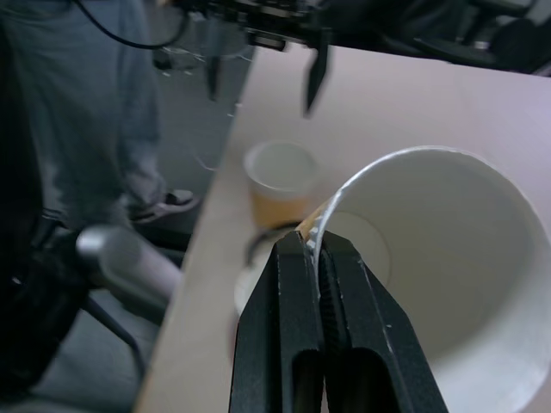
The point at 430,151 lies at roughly 8.7 centimeters from the camera.
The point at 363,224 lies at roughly 15.1 centimeters from the camera.
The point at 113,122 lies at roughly 81.6 centimeters from the camera.
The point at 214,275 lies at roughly 34.5 centimeters from the camera.
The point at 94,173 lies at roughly 85.0 centimeters from the camera.
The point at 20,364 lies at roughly 36.7 centimeters from the camera.
